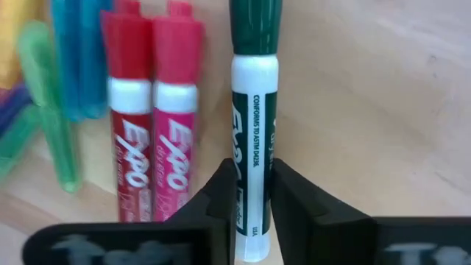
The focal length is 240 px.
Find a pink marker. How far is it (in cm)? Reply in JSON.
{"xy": [179, 30], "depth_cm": 8.2}
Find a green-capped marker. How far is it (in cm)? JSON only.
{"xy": [255, 14], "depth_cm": 7.4}
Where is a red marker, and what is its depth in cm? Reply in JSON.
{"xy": [126, 28], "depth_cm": 8.4}
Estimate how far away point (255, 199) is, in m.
0.096
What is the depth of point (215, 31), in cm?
9.3
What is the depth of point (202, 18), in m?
0.092
